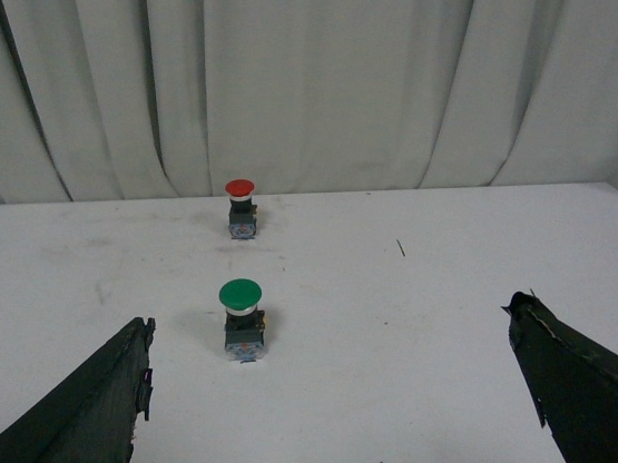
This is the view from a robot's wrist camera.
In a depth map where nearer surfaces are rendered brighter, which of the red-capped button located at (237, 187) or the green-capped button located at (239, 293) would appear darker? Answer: the red-capped button
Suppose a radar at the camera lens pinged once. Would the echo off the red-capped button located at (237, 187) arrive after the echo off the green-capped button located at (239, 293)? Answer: yes
